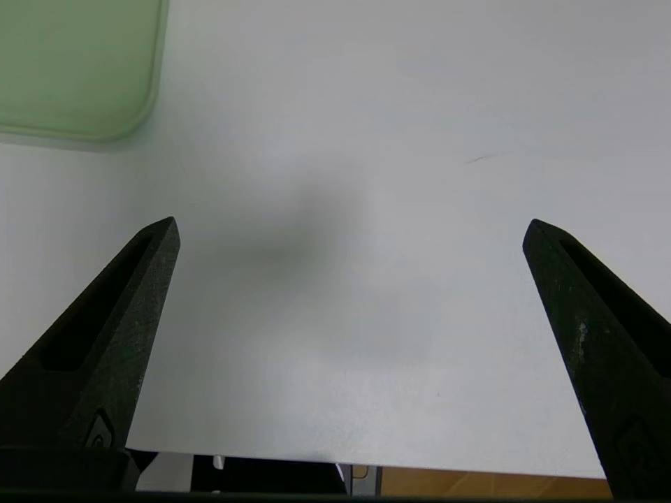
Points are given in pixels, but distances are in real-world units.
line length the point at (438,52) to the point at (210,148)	6.1 inches
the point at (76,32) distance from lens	10.1 inches
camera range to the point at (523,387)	10.8 inches
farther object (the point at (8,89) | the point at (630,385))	the point at (8,89)
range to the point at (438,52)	11.3 inches
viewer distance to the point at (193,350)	9.8 inches
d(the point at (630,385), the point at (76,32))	12.1 inches
